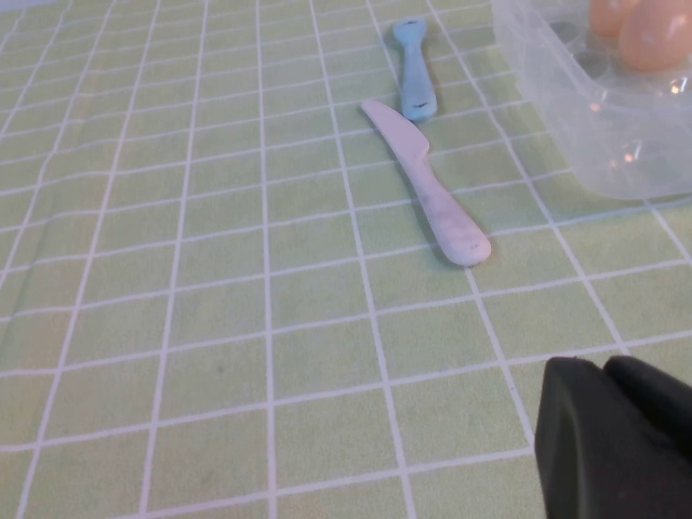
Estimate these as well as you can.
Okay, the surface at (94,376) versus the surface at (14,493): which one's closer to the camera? The surface at (14,493) is nearer the lens.
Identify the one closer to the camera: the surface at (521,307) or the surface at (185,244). The surface at (521,307) is closer.
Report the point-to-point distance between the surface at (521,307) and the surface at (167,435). My estimate is 6 in.
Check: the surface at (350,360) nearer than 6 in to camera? no
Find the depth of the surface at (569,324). I'd estimate 11 in.
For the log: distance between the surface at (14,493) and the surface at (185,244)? ~6 in
